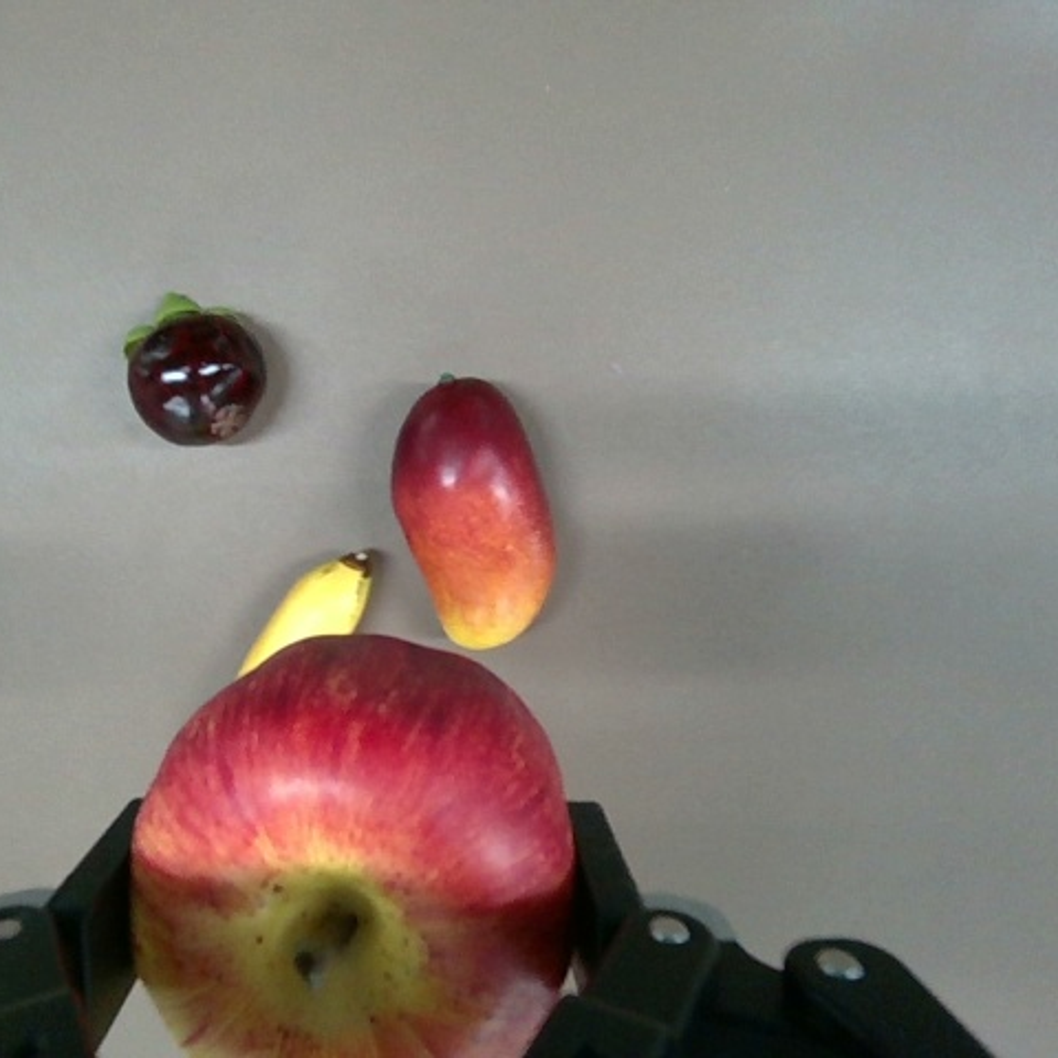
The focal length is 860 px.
Prompt: If a banner gradually covered the image from the top down, which of the mangosteen @ (195, 375) or the apple @ (355, 818) would be hidden first?
Response: The mangosteen

Prompt: Claim one: the mangosteen @ (195, 375) sits left of the mango @ (474, 514). Claim two: the mangosteen @ (195, 375) sits right of the mango @ (474, 514). Which claim is false, the first claim or the second claim?
Response: The second claim

Prompt: Would a coin placed midway between the mangosteen @ (195, 375) and the apple @ (355, 818) be on the right of the apple @ (355, 818) in the photo?
Response: No

Prompt: In a y-up frame laid over the photo, is the y component of the offset vector from the apple @ (355, 818) toward the mangosteen @ (195, 375) positive or negative?
Response: Positive

